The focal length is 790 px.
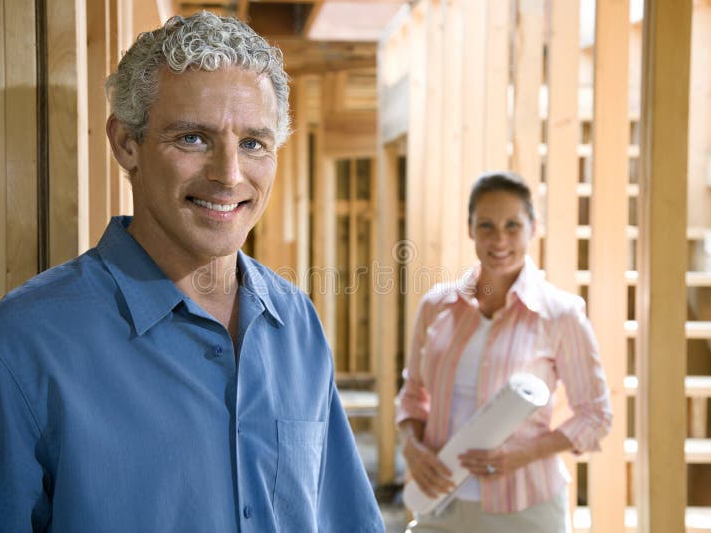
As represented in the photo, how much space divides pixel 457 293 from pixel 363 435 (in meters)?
4.71

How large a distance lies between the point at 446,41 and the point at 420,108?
69 centimetres

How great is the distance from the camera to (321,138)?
7550 millimetres

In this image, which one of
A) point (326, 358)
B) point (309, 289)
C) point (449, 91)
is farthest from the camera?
point (309, 289)

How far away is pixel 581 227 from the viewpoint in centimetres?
407

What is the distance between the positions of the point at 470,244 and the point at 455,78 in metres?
0.83

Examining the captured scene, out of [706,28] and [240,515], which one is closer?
[240,515]

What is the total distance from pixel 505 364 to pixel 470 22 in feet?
6.51

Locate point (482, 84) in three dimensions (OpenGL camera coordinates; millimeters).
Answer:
(593, 850, -3672)

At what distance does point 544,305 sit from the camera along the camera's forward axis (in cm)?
231

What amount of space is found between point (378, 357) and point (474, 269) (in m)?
2.97

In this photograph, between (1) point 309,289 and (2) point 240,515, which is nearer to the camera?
(2) point 240,515

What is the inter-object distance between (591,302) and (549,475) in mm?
732

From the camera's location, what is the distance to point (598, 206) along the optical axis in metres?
2.69

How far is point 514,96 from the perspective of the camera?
3359 millimetres

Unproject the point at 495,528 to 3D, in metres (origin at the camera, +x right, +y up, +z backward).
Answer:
(0.39, -0.74, -2.22)

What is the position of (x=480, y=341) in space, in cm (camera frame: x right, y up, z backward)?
(38, -23, -236)

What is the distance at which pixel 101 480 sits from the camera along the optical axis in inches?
39.2

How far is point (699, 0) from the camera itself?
167 inches

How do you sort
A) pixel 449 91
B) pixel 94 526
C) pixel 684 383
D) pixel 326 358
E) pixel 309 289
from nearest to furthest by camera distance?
pixel 94 526, pixel 326 358, pixel 684 383, pixel 449 91, pixel 309 289

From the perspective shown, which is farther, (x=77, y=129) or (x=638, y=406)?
(x=638, y=406)

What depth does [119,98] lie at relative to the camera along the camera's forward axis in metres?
1.17

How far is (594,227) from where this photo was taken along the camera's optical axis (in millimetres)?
2686
